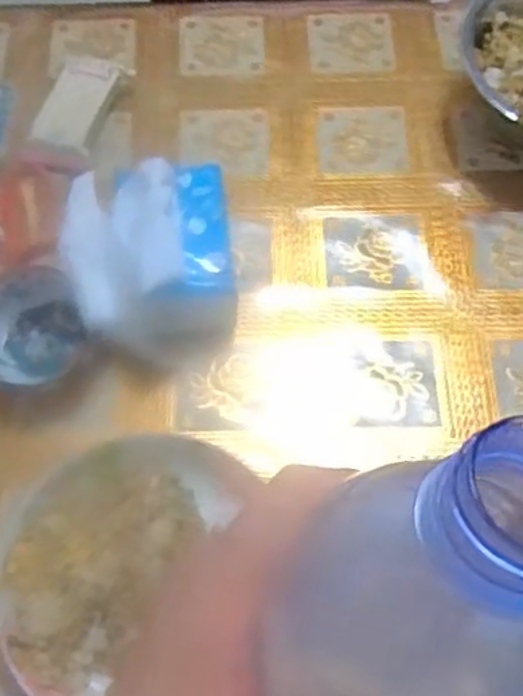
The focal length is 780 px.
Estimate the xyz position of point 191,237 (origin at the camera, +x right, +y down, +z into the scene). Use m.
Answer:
(-0.051, -0.079, 0.570)

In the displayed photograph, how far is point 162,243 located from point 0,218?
7.06 inches

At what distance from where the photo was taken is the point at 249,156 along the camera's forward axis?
2.297 ft

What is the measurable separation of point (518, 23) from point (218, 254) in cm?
36.2

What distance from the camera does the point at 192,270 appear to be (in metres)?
0.565

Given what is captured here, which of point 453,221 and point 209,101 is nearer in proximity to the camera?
point 453,221

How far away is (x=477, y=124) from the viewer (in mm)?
721

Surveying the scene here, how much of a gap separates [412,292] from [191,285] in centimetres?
19.3

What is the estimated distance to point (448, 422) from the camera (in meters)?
0.595

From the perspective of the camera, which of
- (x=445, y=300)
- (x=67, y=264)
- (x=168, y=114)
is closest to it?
(x=67, y=264)

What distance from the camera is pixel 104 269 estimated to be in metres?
0.557

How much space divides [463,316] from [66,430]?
323 mm

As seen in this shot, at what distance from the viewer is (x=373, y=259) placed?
0.666m

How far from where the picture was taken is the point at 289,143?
71.5 cm

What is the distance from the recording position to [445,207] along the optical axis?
26.98 inches

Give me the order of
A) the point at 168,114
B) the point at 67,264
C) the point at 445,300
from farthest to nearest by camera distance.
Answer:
the point at 168,114 → the point at 445,300 → the point at 67,264

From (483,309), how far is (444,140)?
0.608 feet

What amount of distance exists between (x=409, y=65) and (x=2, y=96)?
37.5 centimetres

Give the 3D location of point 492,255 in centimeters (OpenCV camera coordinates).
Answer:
(19.1, -7.5, 66.7)

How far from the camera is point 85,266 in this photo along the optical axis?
0.557 metres

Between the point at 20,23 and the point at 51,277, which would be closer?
the point at 51,277

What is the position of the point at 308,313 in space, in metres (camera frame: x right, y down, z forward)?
(0.037, -0.027, 0.637)
